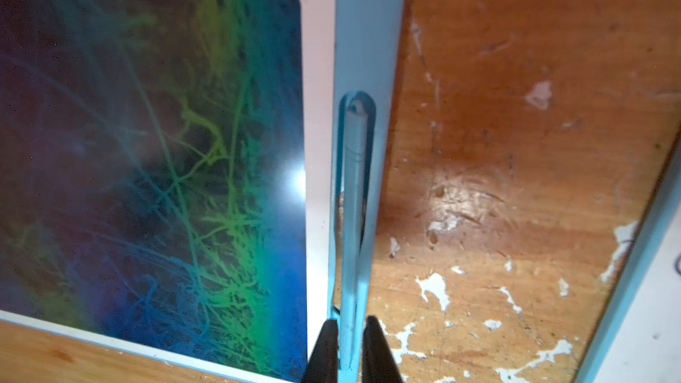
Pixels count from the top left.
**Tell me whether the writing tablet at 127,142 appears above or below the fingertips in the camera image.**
above

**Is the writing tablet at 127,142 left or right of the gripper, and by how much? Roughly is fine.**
8 cm left

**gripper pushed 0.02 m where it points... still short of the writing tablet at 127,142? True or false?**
true

